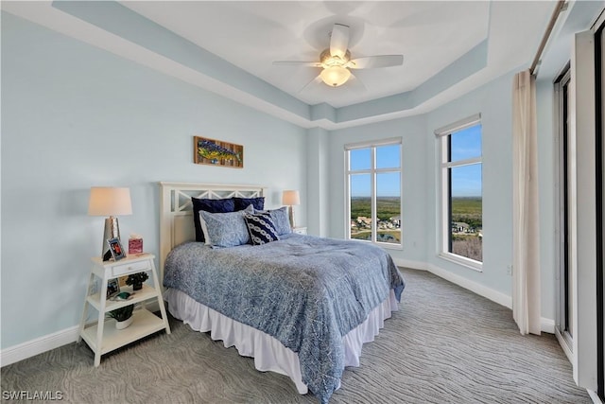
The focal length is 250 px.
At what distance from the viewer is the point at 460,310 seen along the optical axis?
2.75m

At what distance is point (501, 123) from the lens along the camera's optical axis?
2.88m

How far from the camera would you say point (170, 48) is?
2512 millimetres

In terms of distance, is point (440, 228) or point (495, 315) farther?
point (440, 228)

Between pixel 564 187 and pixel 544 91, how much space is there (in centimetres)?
90

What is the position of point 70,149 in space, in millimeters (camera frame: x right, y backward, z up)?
(-1996, -2150, 455)

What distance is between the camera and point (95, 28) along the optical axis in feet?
6.76

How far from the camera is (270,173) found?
4.20 m

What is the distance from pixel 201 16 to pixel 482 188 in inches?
144

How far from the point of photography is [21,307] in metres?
1.92

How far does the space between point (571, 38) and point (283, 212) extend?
117 inches

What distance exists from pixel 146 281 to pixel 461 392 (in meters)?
2.77

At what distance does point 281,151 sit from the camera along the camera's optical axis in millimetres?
4398

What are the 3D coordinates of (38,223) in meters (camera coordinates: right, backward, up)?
(-2.10, -1.99, -0.17)

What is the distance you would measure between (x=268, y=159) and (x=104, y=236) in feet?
8.23

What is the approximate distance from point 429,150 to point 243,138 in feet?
9.80

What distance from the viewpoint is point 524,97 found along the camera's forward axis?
2270mm

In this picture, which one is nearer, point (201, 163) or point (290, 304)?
point (290, 304)

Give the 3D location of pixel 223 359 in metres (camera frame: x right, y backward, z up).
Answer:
(-0.61, -1.95, -1.22)

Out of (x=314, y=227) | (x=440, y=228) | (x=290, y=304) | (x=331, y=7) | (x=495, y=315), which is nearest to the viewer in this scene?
(x=290, y=304)

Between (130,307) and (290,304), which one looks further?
(130,307)

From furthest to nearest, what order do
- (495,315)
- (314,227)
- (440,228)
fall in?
1. (314,227)
2. (440,228)
3. (495,315)

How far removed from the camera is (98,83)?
2320mm
